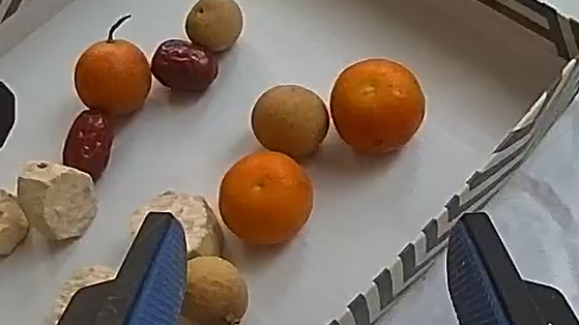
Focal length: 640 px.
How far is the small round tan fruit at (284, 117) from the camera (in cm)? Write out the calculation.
Actual size ≈ 2.8 cm
Edges: (253, 106), (326, 133)
Size in the image = √((326 - 253)² + (133 - 106)²) = 78 px
Depth = focal length · actual size / size in the image = 640 · 2.8 / 78 = 23.0 cm
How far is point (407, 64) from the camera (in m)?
0.255
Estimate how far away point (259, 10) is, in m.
0.288
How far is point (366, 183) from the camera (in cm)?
22.6
